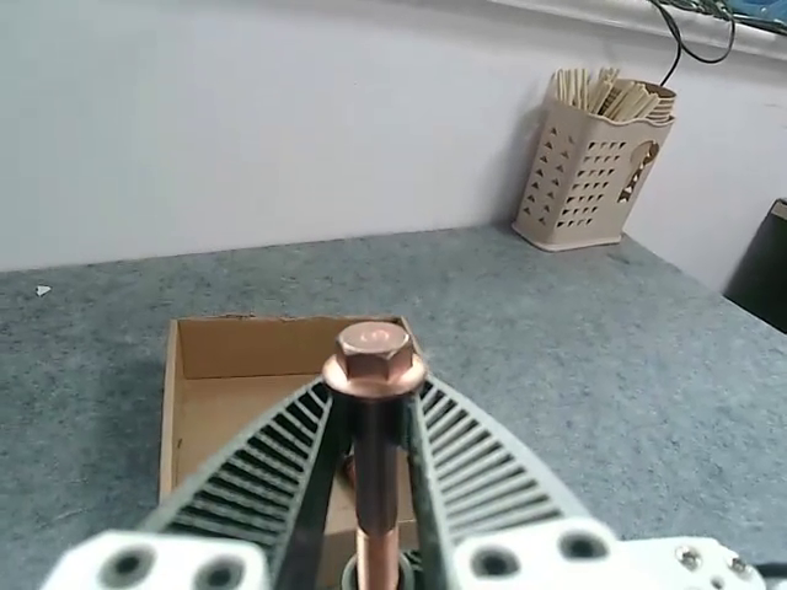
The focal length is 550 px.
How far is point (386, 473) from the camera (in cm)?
12.2
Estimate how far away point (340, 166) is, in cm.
52.9
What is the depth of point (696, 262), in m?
1.024
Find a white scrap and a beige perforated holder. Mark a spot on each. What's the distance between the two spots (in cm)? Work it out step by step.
White scrap: pixel (43, 290), depth ≈ 41.2 cm
Beige perforated holder: pixel (588, 172), depth ≈ 63.4 cm
Difference in the image plane ≈ 50.0 cm
Depth difference = 63.4 - 41.2 = 22.2 cm
Straight-line distance = √(difference in the image plane² + depth difference²) = √(50.0² + 22.2²) = 54.7 cm
